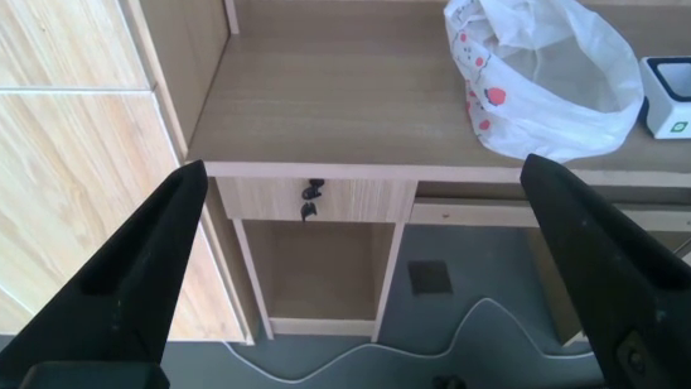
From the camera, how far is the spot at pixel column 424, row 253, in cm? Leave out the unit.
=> 122.3
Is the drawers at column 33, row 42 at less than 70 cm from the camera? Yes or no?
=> yes
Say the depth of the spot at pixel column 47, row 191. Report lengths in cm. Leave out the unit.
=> 56.9
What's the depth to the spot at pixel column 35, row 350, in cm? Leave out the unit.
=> 6.8
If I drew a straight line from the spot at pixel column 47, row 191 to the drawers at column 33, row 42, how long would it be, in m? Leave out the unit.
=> 0.246
